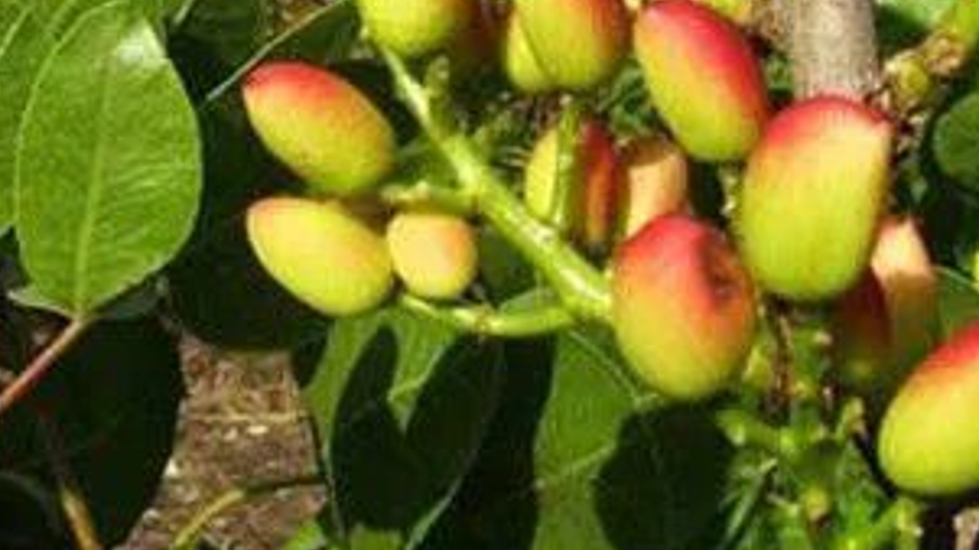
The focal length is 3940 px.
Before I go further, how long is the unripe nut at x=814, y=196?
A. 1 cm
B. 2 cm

B. 2 cm

